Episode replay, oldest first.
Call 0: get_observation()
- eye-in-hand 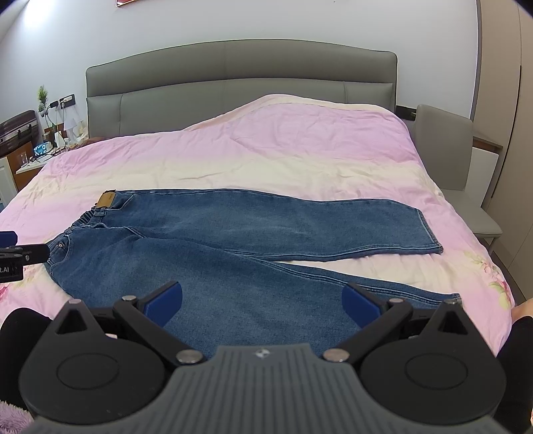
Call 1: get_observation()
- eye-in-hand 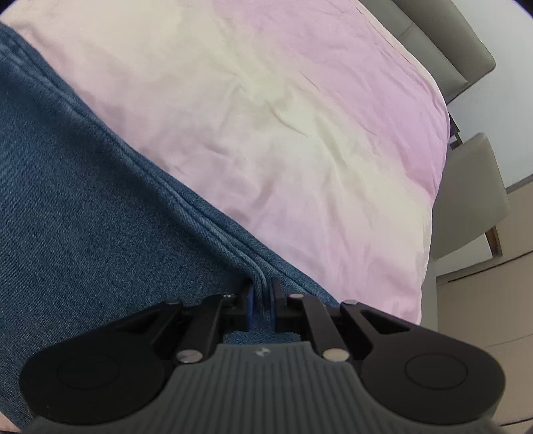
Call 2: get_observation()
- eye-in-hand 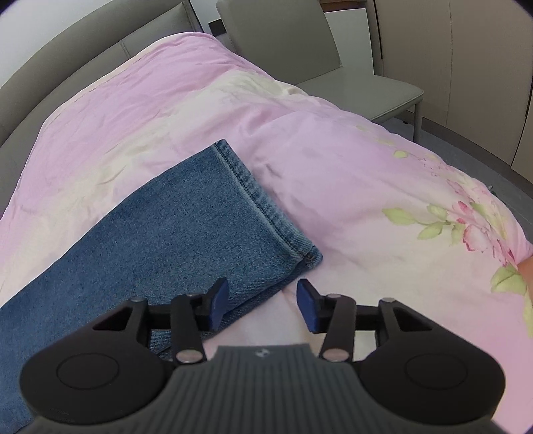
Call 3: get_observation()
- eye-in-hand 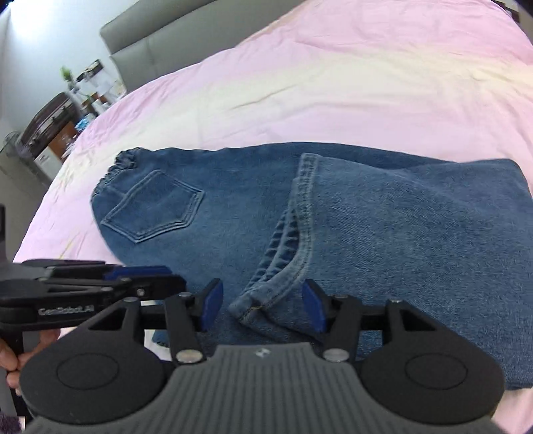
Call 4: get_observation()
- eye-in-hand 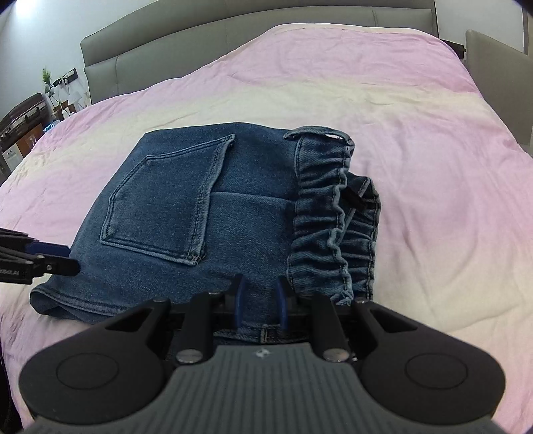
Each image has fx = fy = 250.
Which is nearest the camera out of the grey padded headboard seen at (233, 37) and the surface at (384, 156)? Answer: surface at (384, 156)
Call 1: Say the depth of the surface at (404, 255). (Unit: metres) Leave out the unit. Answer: 0.286
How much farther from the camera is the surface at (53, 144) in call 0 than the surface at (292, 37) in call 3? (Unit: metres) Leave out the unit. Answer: 0.894
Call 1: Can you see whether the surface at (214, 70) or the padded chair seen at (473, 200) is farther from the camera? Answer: padded chair seen at (473, 200)
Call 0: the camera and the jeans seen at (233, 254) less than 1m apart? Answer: yep
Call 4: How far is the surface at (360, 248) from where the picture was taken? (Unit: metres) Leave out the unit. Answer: 0.166
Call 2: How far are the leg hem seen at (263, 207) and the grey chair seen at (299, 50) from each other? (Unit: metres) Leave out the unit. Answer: 0.856
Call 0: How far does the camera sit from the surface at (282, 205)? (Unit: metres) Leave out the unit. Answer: 0.657
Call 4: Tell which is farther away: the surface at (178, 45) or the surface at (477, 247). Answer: surface at (178, 45)
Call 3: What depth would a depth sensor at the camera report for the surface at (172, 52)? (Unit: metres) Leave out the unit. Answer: 0.952
